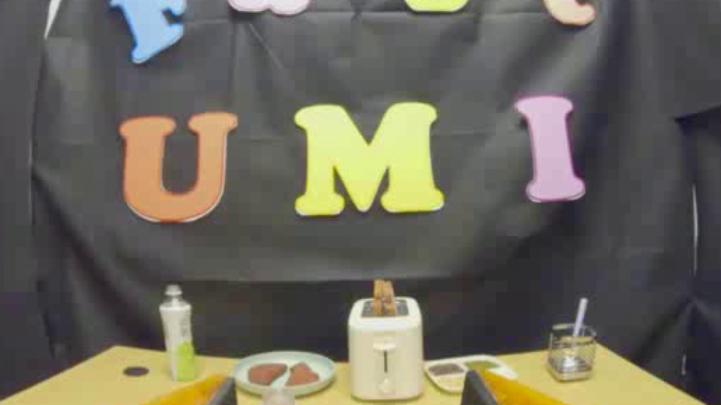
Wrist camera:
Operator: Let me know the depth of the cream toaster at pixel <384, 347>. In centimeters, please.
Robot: 68.4 centimeters.
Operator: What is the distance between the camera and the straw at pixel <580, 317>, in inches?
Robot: 29.9 inches.
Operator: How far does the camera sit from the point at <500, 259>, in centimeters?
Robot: 101.8 centimeters.
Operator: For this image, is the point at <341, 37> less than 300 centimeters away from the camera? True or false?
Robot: True.
